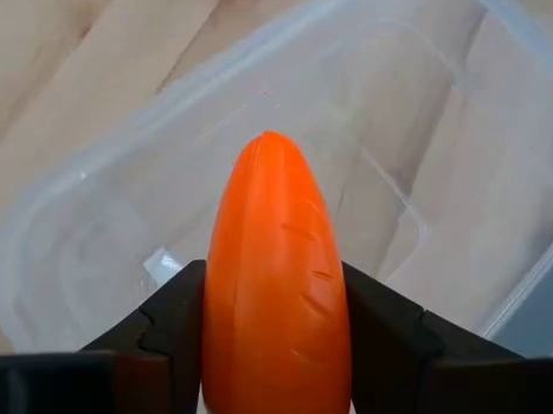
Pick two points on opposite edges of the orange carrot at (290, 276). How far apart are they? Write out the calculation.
True size ≈ 3.2 cm
Endpoints: (205, 276), (343, 276)
Size in the image = 343 − 205 = 138 px
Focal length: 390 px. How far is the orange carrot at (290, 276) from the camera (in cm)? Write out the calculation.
Depth = focal length × true size ÷ size in the image = 390 × 3.2 ÷ 138 = 9.0 cm
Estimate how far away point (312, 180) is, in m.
0.10
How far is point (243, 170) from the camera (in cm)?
9.7
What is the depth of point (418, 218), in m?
0.19
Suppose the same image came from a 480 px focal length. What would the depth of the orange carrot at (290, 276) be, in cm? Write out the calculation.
Depth = focal length × true size ÷ size in the image = 480 × 3.2 ÷ 138 = 11.1 cm
